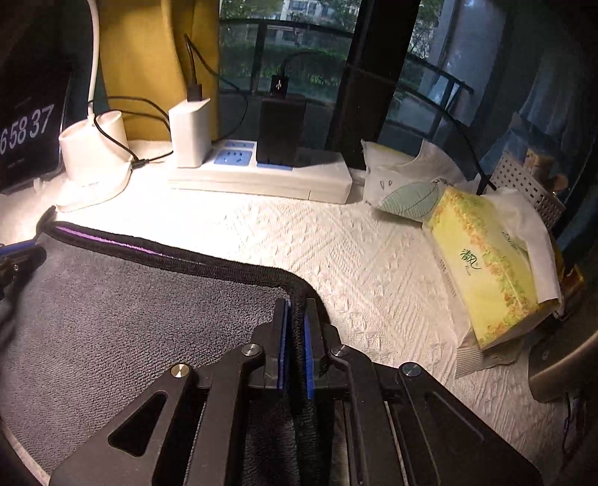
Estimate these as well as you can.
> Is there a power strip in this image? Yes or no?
yes
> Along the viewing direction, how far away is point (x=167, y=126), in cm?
roughly 23 cm
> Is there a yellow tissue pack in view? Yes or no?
yes
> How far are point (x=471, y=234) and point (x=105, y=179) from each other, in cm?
roughly 35 cm
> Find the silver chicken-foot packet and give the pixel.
not in frame
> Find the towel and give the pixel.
(x=131, y=298)
